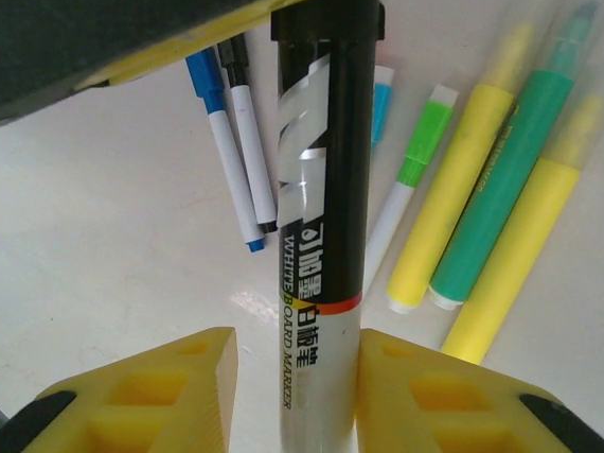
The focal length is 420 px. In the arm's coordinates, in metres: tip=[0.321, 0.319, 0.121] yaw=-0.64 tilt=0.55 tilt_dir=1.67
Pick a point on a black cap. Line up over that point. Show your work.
Black cap: at (327, 23)
Where the gripper would land: (376, 260)
Error right in the picture ~ 0.015 m (measured parallel to the ground, though from here the point appears left of the landing spot)
Error up in the picture ~ 0.061 m
Picture right, in the arm's axes = (cos(yaw), sin(yaw)) = (cos(-0.64), sin(-0.64)) = (0.802, -0.597)
Picture up, in the arm's axes = (-sin(yaw), cos(yaw)) = (0.597, 0.802)
Move = error right * picture right + error up * picture up = 0.015 * (0.802, -0.597) + 0.061 * (0.597, 0.802) = (0.048, 0.040) m
New position = tip + move = (0.321, 0.319) + (0.048, 0.040) = (0.369, 0.359) m
Distance to move = sqrt(0.048**2 + 0.040**2) = 0.062 m
Lined up before moving (within 0.02 m)? 0.062 >= 0.02, so no
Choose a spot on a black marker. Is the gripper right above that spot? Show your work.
Black marker: at (317, 210)
Where the gripper would land: (376, 260)
Error right in the picture ~ 0.012 m (measured parallel to the ground, though from here the point appears left of the landing spot)
Error up in the picture ~ 0.034 m
Picture right, in the arm's axes = (cos(yaw), sin(yaw)) = (cos(-0.64), sin(-0.64)) = (0.802, -0.597)
Picture up, in the arm's axes = (-sin(yaw), cos(yaw)) = (0.597, 0.802)
Move = error right * picture right + error up * picture up = 0.012 * (0.802, -0.597) + 0.034 * (0.597, 0.802) = (0.030, 0.020) m
New position = tip + move = (0.321, 0.319) + (0.030, 0.020) = (0.351, 0.339) m
Distance to move = sqrt(0.030**2 + 0.020**2) = 0.036 m
Lined up (within 0.02 m)? 0.036 >= 0.02, so no
